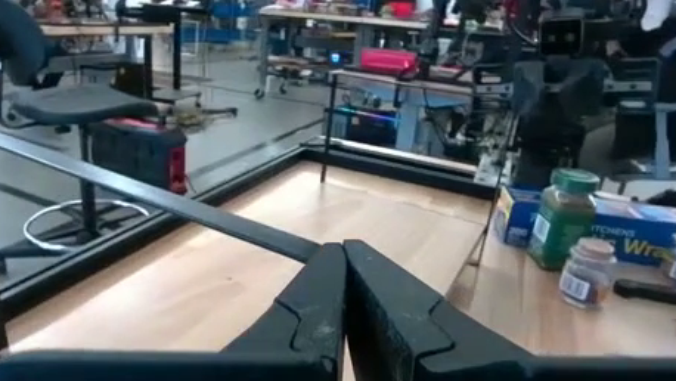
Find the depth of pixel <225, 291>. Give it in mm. roughly 414 mm
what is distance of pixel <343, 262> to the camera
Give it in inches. roughly 3.7 in
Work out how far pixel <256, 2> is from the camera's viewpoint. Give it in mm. roughly 3862 mm
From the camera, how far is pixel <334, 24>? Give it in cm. roughly 326.2 cm
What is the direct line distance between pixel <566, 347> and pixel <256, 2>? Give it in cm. roughly 393.3 cm
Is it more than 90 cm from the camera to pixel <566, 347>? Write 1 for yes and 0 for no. 0
